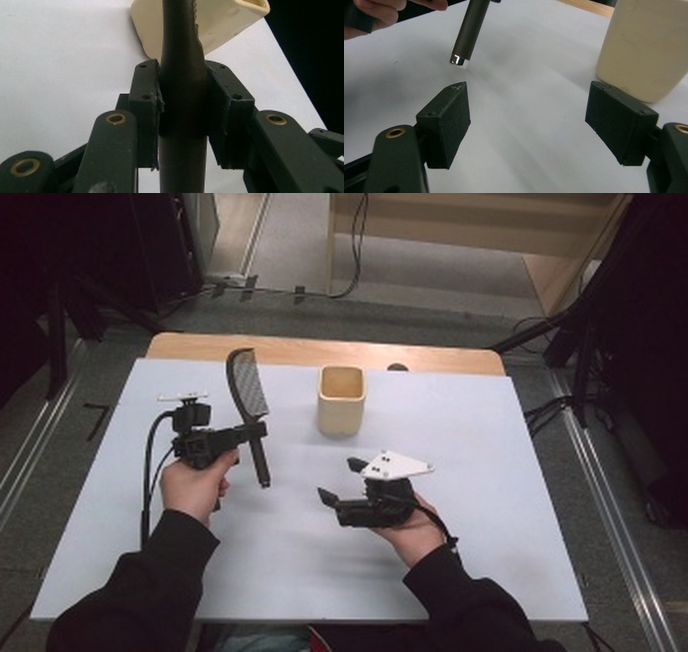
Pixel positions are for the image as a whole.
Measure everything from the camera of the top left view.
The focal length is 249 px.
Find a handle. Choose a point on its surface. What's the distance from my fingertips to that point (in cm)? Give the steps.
Where the fingertips would meet: pixel (176, 82), depth ≈ 11.2 cm
Handle: pixel (184, 89), depth ≈ 8.5 cm
Ahead = object depth - fingertip depth = 8.5 - 11.2 = -2.7 cm
Right of the fingertips ≈ 0.0 cm
Down from the fingertips ≈ 0.2 cm
Distance = √(ahead² + right² + down²) = √((-2.7)² + 0.0² + 0.2²) = 2.7 cm
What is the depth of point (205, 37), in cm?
22.3
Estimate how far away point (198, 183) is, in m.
0.088
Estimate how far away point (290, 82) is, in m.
0.487
